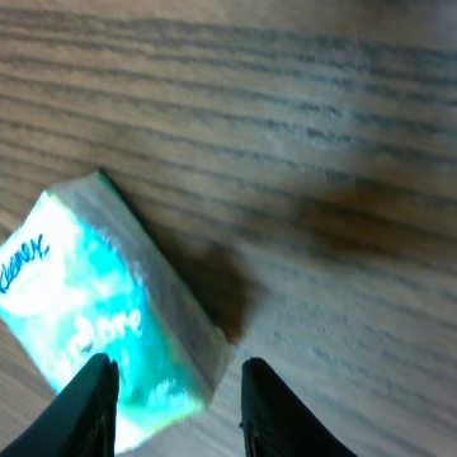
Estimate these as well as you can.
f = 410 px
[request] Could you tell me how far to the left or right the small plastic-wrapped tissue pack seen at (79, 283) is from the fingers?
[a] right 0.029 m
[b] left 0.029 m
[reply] [b]
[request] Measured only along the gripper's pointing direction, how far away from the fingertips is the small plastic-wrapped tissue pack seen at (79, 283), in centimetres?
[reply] 2.1 cm
